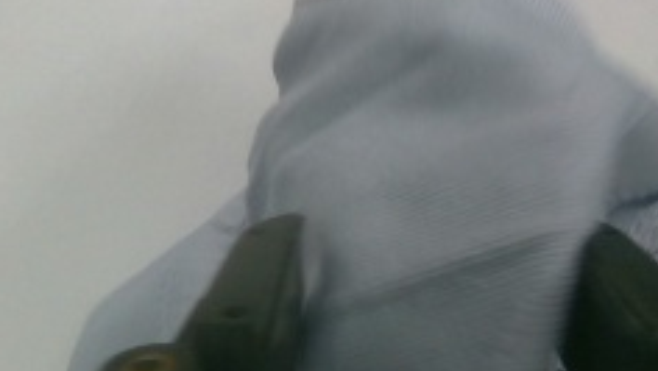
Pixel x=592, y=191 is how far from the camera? 8.8 centimeters
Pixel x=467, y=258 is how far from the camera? 8.6 centimeters
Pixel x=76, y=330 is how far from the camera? 20.4 centimeters
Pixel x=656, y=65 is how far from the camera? 32.0 centimeters
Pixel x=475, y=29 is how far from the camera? 9.7 centimeters
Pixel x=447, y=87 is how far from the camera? 9.7 centimeters
